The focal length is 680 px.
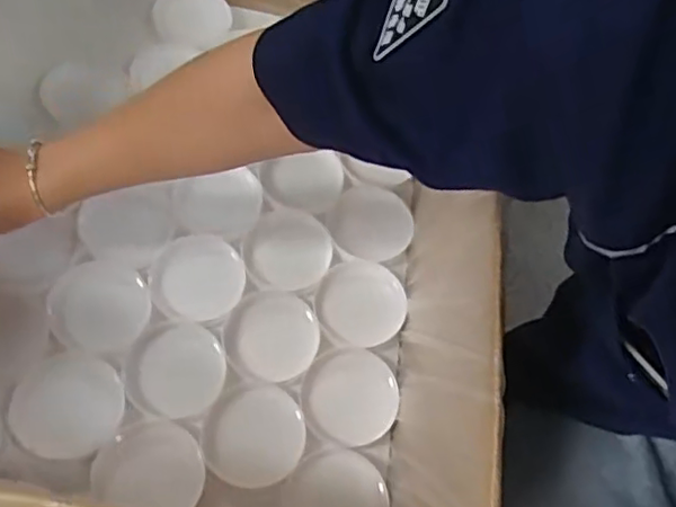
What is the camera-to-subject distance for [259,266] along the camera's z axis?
586 mm

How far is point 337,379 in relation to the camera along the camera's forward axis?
549 mm

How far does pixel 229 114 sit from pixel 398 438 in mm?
274

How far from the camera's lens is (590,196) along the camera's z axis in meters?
0.268

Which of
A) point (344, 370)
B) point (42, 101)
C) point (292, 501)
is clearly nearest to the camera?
point (292, 501)

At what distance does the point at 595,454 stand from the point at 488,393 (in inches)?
5.08

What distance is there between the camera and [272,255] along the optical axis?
59.4cm

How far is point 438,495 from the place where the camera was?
1.316ft

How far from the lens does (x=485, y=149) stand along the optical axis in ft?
0.940

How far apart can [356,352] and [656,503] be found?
9.46 inches

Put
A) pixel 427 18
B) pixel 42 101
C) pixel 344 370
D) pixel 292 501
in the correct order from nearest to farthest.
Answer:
pixel 427 18 < pixel 292 501 < pixel 344 370 < pixel 42 101

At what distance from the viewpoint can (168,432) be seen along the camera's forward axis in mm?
510

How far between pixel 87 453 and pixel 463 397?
282 mm

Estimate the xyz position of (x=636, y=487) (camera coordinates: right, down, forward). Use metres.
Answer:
(0.183, 0.144, 0.421)

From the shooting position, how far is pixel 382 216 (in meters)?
0.630

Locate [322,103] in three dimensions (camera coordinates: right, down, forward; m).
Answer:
(-0.008, -0.075, 0.340)

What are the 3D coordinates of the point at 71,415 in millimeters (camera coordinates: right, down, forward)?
(-197, 119, 511)

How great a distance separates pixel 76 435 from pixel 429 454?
0.848 ft

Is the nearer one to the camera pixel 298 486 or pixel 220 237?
pixel 298 486

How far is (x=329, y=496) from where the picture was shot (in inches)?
19.90

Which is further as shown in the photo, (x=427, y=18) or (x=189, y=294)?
(x=189, y=294)

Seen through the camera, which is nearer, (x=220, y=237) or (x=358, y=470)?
(x=358, y=470)

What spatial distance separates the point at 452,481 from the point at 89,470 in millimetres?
269
